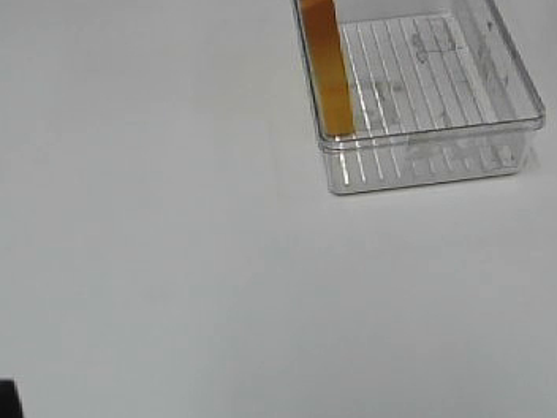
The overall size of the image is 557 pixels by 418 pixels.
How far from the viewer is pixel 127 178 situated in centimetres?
50.6

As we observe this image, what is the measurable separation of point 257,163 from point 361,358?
0.16 m

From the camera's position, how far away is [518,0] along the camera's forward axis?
1.991ft

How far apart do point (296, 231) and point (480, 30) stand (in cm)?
20.3

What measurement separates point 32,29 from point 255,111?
0.20 meters

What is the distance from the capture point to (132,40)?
1.975 ft

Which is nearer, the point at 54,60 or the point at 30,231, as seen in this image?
the point at 30,231

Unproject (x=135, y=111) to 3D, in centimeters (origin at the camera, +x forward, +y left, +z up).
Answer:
(54.9, 9.9, 6.7)

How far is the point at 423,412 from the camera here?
383 mm

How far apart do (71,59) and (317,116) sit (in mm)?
209

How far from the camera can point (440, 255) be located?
447 mm

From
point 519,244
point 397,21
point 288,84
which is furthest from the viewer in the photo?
point 397,21

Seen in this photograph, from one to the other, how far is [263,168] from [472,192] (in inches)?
5.23

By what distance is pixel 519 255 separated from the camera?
0.44 meters

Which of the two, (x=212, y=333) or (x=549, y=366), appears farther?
(x=212, y=333)

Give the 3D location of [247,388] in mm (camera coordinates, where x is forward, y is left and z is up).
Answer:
(399, 16, -92)

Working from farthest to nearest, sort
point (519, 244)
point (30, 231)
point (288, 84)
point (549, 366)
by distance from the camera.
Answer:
point (288, 84), point (30, 231), point (519, 244), point (549, 366)

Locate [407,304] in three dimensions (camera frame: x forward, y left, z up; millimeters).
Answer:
(426, -71, -53)

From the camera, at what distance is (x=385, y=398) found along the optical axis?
390 mm

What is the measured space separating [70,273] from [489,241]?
244 millimetres

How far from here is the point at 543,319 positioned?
41.4cm

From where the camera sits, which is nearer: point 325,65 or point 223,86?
point 325,65

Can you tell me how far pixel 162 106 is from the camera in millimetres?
549
